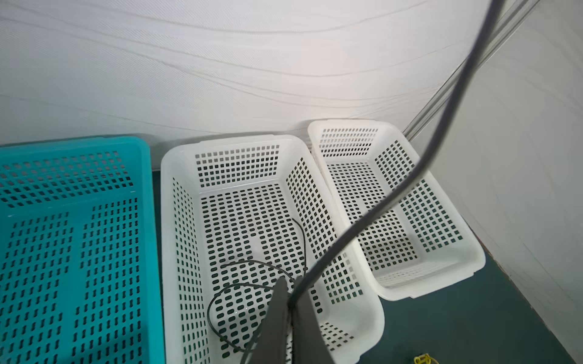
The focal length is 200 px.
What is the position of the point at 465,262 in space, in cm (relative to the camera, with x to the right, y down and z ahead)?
(31.9, 14.7, 36.5)

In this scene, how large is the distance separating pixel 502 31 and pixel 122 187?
0.866 m

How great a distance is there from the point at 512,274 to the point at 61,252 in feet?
3.162

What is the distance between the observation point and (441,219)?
43.3 cm

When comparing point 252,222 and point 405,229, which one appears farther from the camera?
point 405,229

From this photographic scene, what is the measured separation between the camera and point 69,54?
10.00 inches

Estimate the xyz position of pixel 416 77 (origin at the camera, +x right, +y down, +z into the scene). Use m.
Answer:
(0.325, -0.231, 0.514)

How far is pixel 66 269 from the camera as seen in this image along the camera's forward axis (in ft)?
1.030

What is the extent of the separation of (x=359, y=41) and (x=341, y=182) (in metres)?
0.286

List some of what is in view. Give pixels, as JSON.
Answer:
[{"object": "black cable", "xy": [305, 249]}]

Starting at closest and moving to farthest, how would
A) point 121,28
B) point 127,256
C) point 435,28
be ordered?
1. point 121,28
2. point 127,256
3. point 435,28

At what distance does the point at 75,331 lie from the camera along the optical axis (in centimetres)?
27.7

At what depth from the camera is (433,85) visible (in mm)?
565

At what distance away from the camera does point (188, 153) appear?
358mm

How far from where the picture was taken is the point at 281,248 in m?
0.398

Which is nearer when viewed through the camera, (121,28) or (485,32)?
(485,32)

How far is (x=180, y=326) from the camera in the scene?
0.755ft

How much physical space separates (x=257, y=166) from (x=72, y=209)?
1.084 ft
